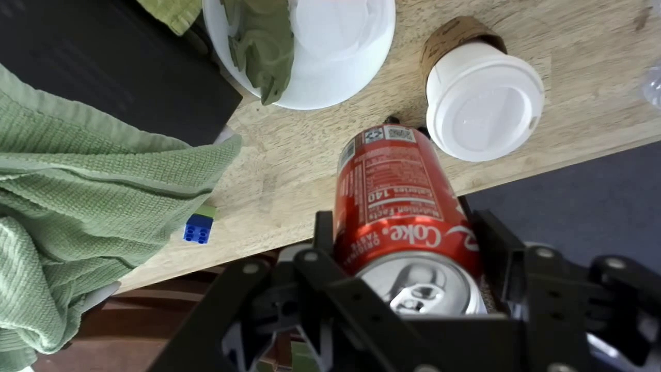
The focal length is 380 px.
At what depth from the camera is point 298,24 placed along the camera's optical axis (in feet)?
1.104

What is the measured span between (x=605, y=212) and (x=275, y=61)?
77.61 inches

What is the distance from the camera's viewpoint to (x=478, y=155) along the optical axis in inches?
12.45

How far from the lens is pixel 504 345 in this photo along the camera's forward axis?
8.6cm

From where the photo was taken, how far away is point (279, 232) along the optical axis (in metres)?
0.571

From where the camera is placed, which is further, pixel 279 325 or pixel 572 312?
pixel 279 325

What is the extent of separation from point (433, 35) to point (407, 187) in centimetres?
27.9

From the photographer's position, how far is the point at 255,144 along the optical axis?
461 millimetres

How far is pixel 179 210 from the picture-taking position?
10.15 inches

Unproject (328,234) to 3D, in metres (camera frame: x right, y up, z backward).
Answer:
(-0.002, -0.017, -0.139)

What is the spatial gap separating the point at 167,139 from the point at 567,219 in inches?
78.58

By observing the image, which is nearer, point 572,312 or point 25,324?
point 572,312

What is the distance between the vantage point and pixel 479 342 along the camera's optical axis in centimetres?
8.7

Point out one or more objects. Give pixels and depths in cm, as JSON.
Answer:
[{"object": "can", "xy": [397, 193], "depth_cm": 14.6}, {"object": "cup", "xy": [480, 98], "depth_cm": 28.5}]

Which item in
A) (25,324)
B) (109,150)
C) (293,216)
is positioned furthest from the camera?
(293,216)

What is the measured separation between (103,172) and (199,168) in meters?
0.058

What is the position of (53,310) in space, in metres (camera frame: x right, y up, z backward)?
(-0.183, -0.080, -0.249)

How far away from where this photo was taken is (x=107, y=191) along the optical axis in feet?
0.735
